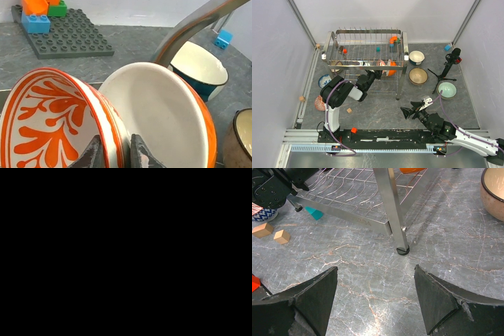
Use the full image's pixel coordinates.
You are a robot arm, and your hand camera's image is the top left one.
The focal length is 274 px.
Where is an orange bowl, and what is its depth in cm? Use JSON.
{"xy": [165, 120], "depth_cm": 19.5}
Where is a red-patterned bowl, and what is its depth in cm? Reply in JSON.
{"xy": [45, 126], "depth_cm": 18.6}
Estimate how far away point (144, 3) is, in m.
0.57
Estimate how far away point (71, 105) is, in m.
0.18
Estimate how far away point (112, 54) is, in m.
0.45
